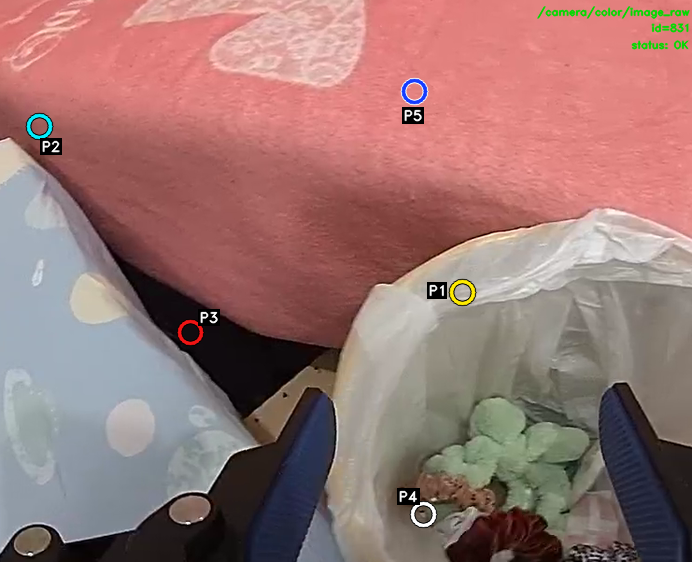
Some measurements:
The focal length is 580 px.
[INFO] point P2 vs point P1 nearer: Point P1
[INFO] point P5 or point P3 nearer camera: Point P5
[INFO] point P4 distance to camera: 15 in
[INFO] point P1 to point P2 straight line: 15 in
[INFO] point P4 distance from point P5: 11 in
